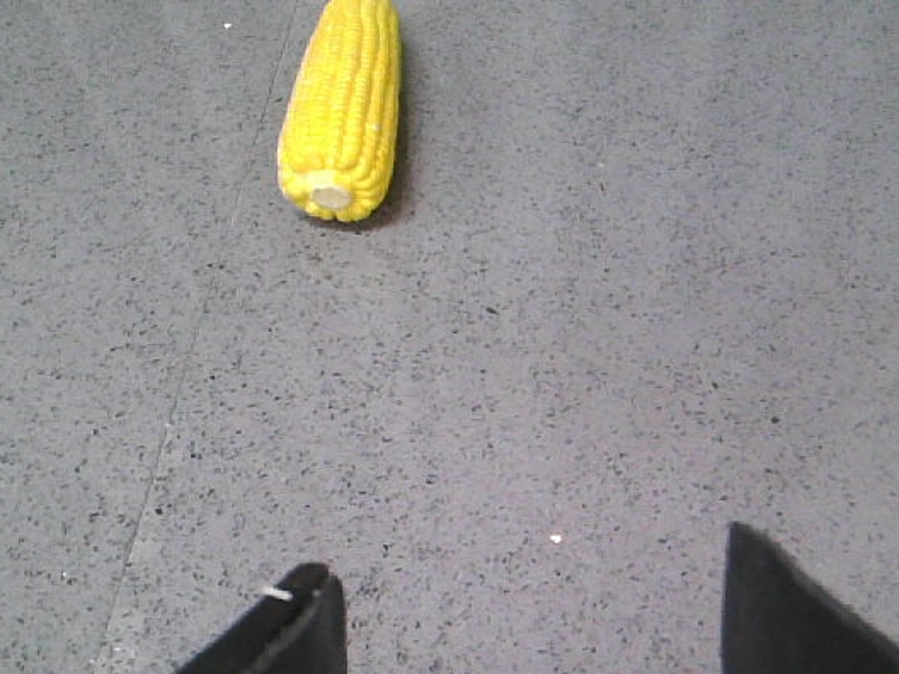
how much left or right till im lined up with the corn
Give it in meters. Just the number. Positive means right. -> -0.087
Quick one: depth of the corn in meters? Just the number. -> 0.370
